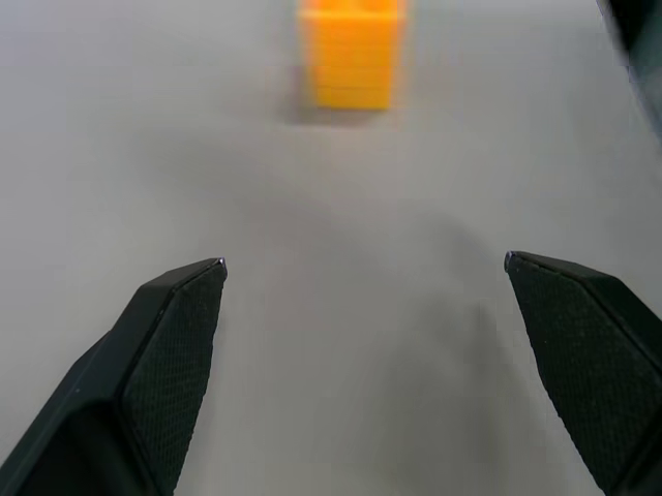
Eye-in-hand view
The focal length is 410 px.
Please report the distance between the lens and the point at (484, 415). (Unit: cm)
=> 9.7 cm
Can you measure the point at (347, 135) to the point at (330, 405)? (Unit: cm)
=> 9.5 cm
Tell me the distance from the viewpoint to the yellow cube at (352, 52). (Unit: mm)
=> 136 mm
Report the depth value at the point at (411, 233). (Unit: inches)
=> 5.0 in
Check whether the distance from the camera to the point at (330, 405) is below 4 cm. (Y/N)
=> N
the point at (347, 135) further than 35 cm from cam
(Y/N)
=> N
